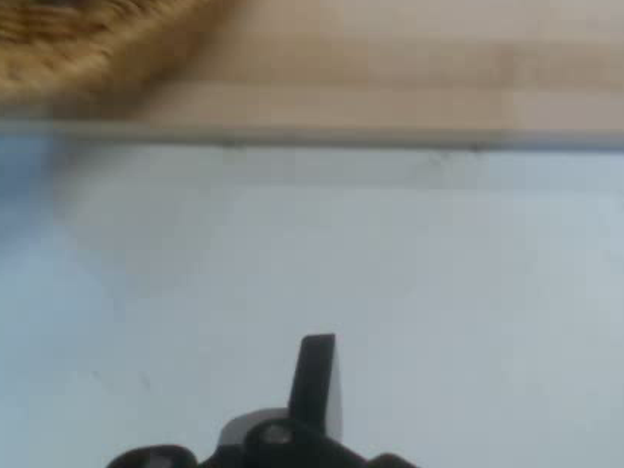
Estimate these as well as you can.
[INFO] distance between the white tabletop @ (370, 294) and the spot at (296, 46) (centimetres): 11.9
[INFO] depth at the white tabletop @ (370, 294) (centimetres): 39.1
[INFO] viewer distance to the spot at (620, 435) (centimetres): 37.6
